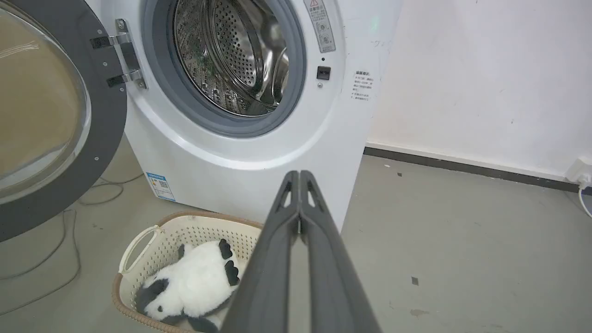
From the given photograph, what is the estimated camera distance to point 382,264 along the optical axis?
2.078 ft

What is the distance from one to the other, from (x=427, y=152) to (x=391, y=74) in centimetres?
37.2

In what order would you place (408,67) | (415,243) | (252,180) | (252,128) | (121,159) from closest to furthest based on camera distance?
(252,128)
(252,180)
(415,243)
(408,67)
(121,159)

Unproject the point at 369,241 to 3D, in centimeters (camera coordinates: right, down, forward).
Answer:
(22.7, 23.3, 69.0)

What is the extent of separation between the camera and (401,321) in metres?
0.520

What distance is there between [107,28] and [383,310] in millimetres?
866

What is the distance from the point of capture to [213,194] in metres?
0.662

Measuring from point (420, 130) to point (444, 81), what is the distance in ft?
0.649

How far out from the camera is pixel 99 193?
2.652ft

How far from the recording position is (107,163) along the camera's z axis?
0.477 metres

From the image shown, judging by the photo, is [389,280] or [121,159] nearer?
[389,280]

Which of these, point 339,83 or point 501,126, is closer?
point 339,83

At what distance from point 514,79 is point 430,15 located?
0.365m

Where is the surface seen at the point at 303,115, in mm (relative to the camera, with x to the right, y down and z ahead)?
(17, -100, 456)

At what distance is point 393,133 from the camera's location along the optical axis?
37.34 inches

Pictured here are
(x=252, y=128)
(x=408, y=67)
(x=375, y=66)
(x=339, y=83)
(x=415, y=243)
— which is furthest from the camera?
(x=408, y=67)

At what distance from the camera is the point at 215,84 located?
0.808m

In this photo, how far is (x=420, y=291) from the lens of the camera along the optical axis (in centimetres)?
57.6

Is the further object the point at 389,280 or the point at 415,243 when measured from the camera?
the point at 415,243

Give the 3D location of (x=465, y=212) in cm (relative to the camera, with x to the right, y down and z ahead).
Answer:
(61.0, 16.9, 79.3)

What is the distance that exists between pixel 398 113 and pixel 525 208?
59.1 cm

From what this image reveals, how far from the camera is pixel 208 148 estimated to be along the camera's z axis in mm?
576

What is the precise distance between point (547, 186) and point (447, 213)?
0.549m
